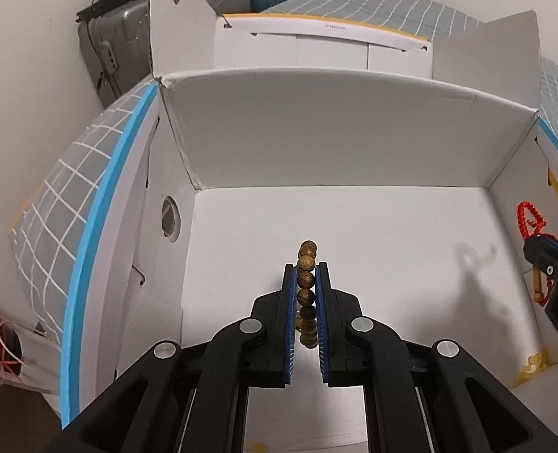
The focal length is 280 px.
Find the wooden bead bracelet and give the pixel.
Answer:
(306, 273)

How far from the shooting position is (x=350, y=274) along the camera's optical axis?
21.1 centimetres

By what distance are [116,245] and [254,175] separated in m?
0.147

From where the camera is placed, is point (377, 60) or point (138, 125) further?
point (377, 60)

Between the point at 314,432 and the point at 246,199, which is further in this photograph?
the point at 246,199

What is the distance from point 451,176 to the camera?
239 millimetres

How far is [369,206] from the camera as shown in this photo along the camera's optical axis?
0.243 metres

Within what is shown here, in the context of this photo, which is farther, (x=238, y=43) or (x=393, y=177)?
(x=238, y=43)

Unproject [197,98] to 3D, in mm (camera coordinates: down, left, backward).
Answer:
(-85, 57, -165)

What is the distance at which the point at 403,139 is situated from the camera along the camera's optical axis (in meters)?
0.202

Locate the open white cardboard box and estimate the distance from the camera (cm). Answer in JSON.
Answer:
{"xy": [328, 139], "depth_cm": 20.3}

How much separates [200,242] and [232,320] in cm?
7.2

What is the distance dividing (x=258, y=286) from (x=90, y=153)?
0.263 metres

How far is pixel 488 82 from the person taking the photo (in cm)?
22.0

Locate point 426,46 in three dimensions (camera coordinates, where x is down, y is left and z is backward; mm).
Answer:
(-290, -234, -327)

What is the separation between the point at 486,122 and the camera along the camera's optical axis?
0.176 m

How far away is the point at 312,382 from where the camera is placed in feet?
0.554

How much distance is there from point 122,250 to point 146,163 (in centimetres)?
5.7

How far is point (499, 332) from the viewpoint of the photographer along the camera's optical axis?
0.171 m
